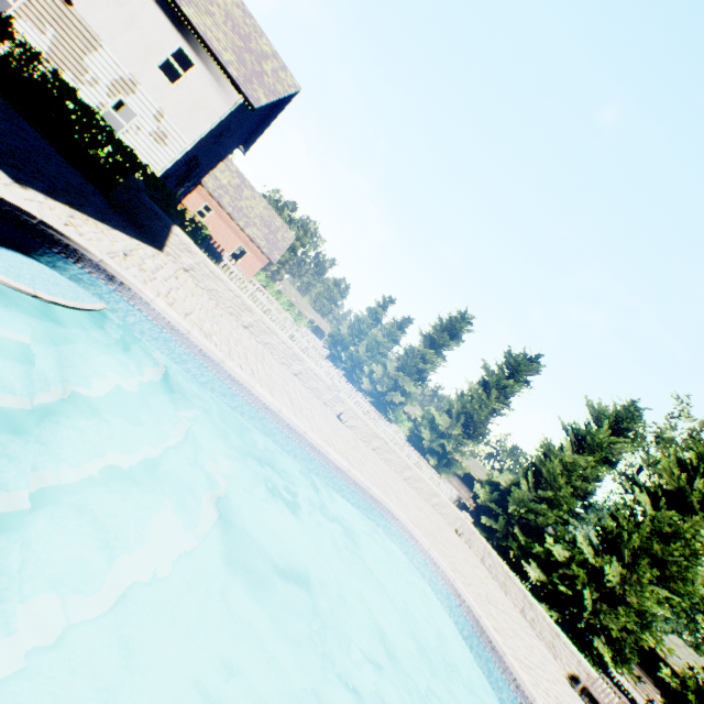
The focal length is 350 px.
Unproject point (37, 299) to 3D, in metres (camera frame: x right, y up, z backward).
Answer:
(-4.24, 0.71, -4.75)

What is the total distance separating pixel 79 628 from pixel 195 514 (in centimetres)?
289

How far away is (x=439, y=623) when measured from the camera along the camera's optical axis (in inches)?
351

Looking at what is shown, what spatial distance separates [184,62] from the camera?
18.9 metres

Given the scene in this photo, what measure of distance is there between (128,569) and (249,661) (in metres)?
2.50

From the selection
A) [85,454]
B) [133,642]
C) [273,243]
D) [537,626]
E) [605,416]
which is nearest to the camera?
[133,642]

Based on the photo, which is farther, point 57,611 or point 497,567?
point 497,567

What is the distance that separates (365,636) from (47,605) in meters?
7.61

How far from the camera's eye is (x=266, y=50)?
20.2 metres

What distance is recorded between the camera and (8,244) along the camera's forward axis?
195 inches

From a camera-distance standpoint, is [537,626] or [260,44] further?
[260,44]

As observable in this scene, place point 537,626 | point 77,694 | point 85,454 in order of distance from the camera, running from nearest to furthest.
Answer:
point 77,694 → point 85,454 → point 537,626

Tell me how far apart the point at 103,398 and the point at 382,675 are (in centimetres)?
855

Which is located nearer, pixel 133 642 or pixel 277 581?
pixel 133 642

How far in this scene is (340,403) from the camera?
1396cm

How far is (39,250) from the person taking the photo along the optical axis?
5.26 m

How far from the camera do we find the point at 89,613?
400cm

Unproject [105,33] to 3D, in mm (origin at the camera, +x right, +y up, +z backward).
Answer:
(-10436, 13457, -14875)

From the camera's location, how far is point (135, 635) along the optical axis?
4.47 metres

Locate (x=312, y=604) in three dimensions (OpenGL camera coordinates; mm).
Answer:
(-889, -5749, -8016)

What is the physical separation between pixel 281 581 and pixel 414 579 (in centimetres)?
394

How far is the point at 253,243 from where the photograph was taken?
1468 inches

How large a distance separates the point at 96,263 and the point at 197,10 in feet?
58.1
